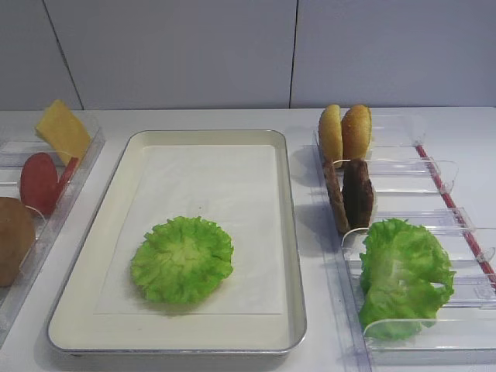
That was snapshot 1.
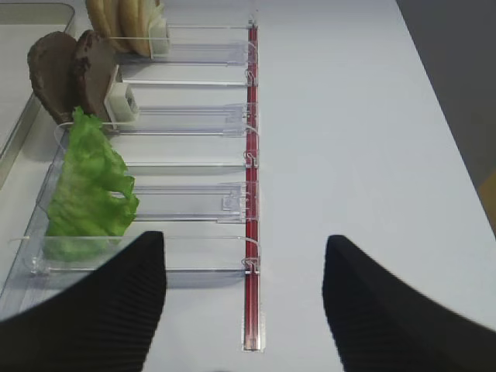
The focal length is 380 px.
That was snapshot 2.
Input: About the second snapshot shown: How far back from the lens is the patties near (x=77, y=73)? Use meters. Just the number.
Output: 0.312
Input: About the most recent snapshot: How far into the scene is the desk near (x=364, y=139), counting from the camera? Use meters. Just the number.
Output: 0.379
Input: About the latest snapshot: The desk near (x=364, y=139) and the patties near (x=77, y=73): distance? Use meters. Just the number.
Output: 0.269
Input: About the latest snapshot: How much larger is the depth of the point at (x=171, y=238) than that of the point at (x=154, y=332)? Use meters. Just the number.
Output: 0.204
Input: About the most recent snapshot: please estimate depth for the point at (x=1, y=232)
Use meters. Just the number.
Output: 0.320
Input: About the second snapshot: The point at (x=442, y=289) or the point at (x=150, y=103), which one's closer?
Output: point at (x=442, y=289)
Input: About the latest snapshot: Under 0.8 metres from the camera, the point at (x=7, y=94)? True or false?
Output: True.
